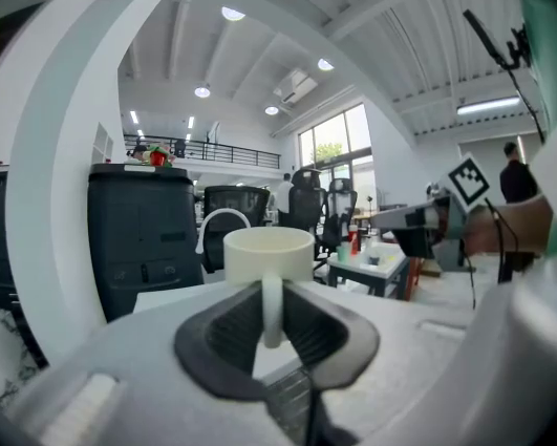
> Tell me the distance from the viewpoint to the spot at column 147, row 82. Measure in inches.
I'd say 118.3 in.
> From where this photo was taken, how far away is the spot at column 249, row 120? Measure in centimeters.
574.9 cm from the camera.
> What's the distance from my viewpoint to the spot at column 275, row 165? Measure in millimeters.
I'd estimate 6988 mm.
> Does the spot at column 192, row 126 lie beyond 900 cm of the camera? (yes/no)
no
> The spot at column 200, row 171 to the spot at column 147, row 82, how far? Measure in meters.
Roughly 3.866 m in a straight line.
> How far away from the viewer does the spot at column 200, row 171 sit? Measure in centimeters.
474.0 cm or so.
